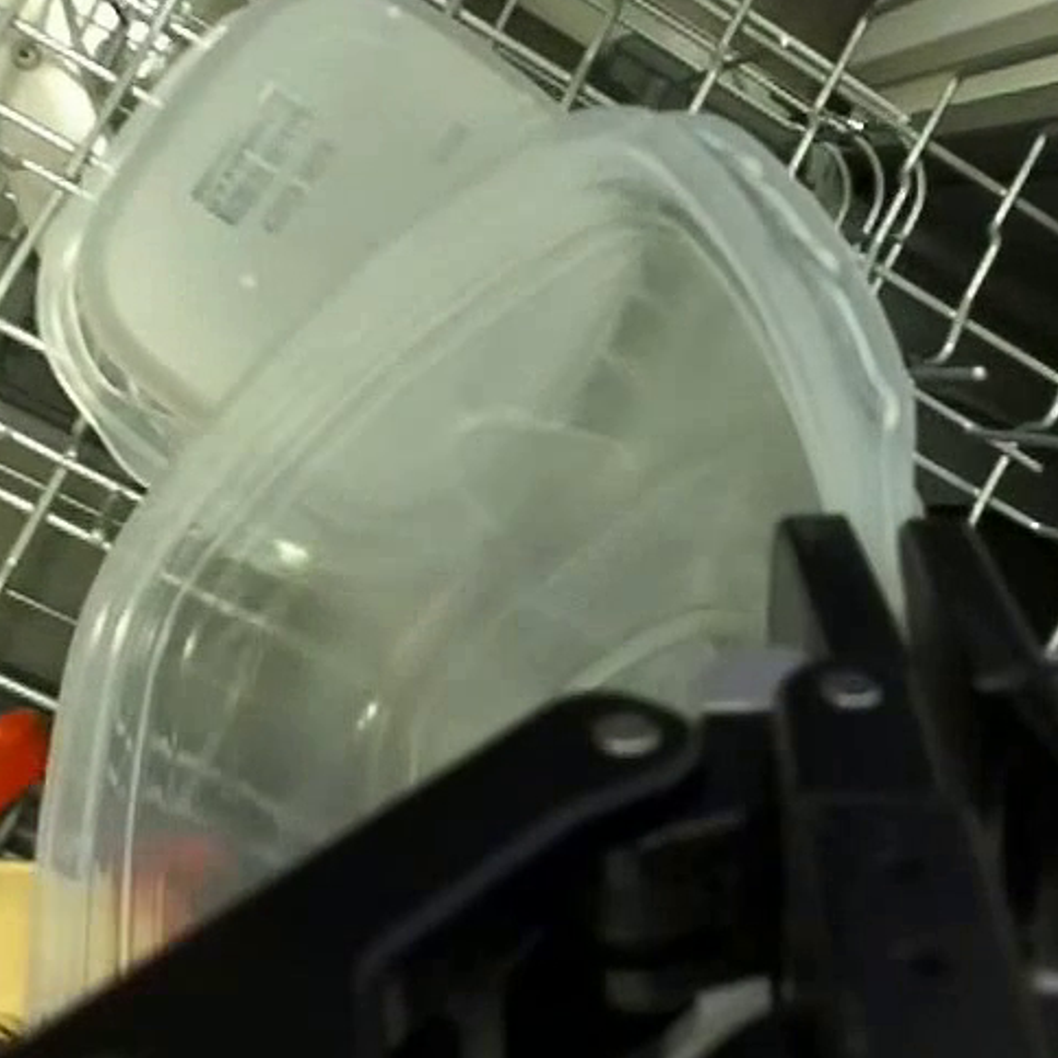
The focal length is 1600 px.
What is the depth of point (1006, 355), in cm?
60.1
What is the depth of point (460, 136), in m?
0.47
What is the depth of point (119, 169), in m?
0.44
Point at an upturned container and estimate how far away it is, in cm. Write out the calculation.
Pixel: (283, 162)
Endpoints: (59, 366), (449, 15)
Span in pixels = √((449 − 59)² + (366 − 15)²) = 525 px
Real span ≈ 15.0 cm
Distance = focal length × real span ÷ span in pixels = 1600 × 15.0 ÷ 525 = 45.7 cm
